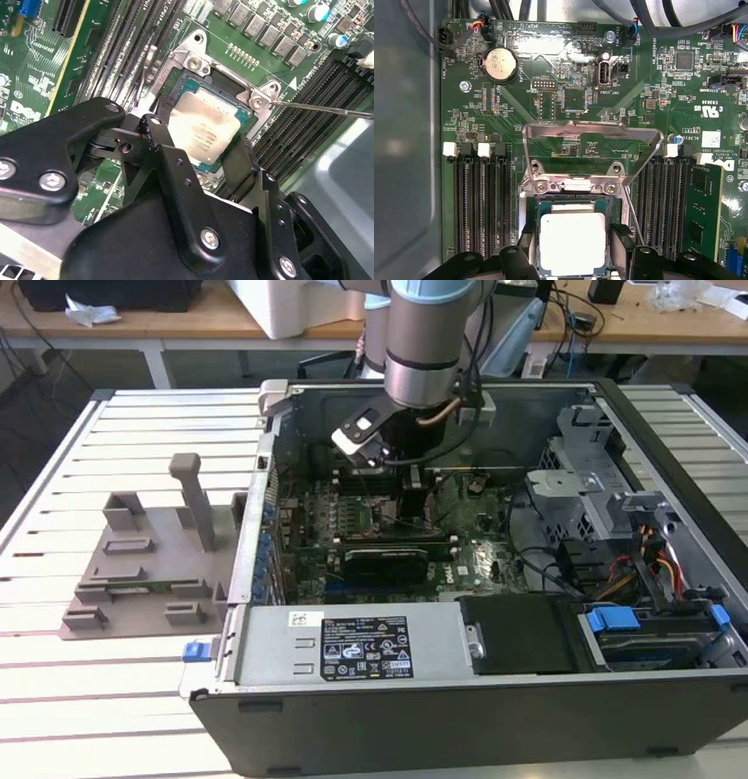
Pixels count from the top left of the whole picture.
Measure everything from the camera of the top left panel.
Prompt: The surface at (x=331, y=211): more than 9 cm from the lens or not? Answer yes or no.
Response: yes

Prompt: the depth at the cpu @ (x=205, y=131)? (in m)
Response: I'd say 0.148 m.

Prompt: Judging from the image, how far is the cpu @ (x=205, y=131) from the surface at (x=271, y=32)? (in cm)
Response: roughly 6.7 cm

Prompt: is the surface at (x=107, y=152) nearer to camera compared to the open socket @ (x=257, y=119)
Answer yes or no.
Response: yes

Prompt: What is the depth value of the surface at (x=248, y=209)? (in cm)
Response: I'd say 9.6 cm.

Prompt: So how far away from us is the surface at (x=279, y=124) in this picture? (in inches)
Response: Somewhere near 6.2 in.

